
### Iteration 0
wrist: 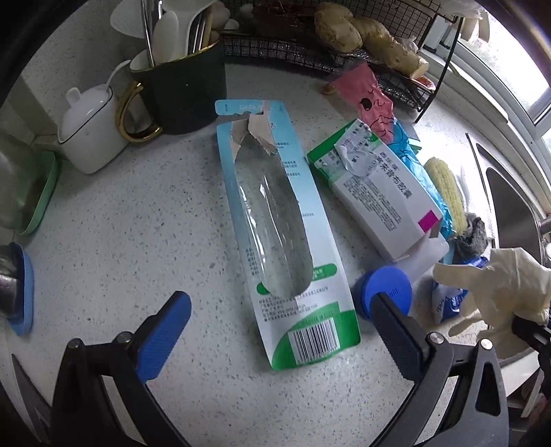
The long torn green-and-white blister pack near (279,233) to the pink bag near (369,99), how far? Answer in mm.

172 millimeters.


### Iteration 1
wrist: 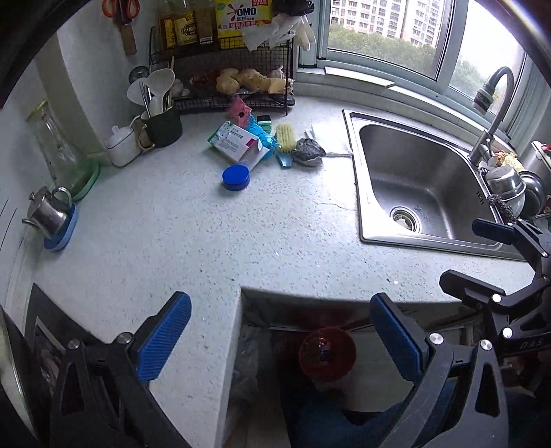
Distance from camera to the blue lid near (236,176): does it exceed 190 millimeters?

Yes.

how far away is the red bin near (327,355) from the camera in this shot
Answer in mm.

760 millimeters.

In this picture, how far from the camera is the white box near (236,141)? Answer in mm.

354 millimeters.

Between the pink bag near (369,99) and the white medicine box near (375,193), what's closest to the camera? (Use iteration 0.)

The white medicine box.


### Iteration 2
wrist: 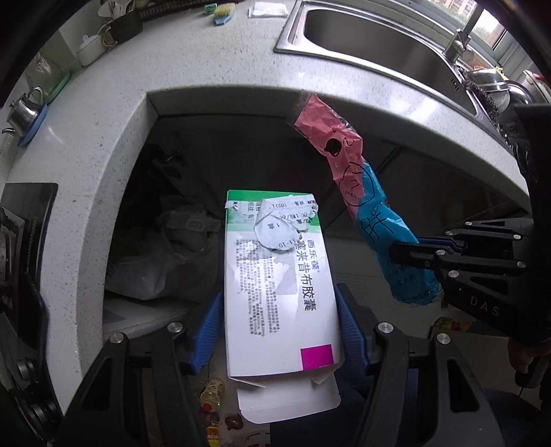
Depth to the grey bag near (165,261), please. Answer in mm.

549 millimeters.


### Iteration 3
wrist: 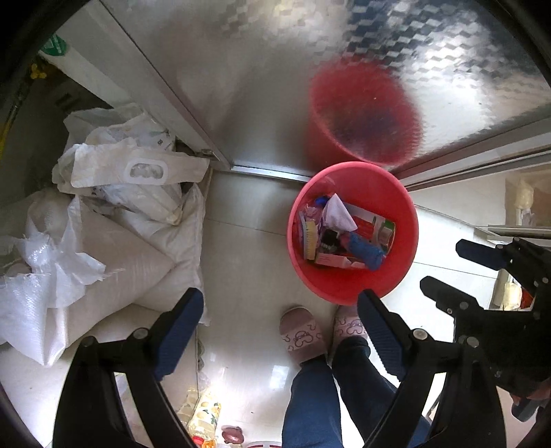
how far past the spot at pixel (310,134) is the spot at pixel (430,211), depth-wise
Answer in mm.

271 millimeters.

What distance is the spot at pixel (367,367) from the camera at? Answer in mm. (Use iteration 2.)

60 millimeters.

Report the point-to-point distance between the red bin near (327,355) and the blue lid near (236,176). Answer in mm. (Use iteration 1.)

793 millimeters.

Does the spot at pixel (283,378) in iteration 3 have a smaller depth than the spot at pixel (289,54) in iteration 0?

No.

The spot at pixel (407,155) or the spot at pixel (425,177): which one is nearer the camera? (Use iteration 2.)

The spot at pixel (407,155).

